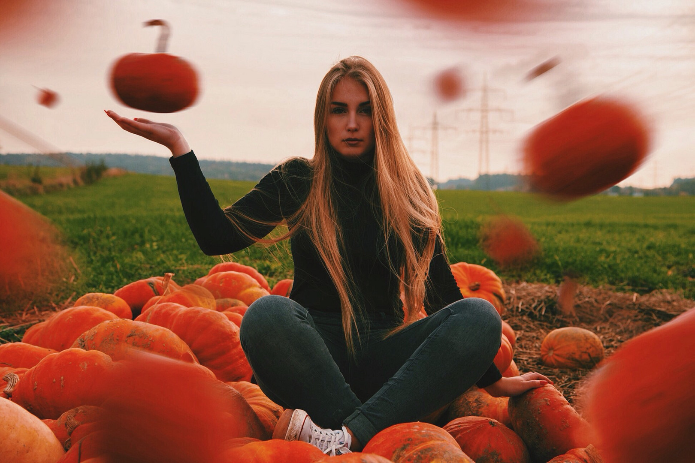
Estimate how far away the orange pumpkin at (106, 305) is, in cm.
245.7
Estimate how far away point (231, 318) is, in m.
2.271
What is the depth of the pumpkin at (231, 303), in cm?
258.8
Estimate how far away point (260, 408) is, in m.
1.751
